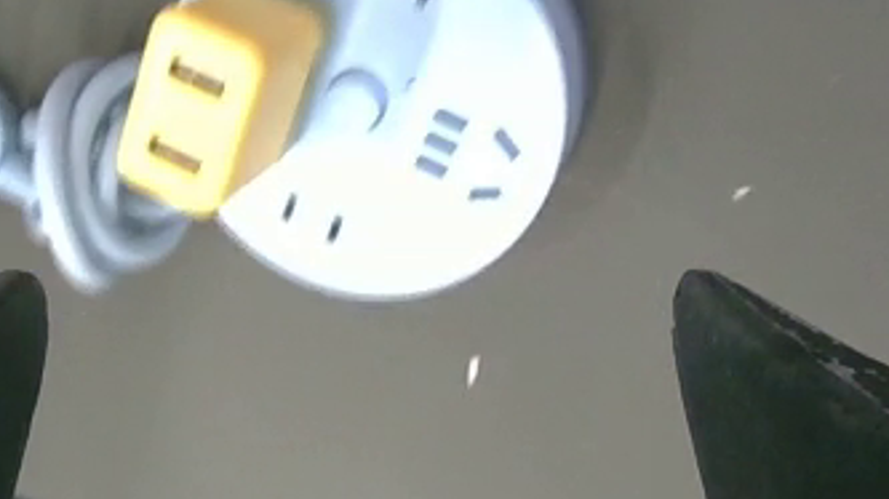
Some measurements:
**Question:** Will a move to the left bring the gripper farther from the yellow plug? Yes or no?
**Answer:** No

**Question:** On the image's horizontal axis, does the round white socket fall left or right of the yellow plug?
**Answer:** right

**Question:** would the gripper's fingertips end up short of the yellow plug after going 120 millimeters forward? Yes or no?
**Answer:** No

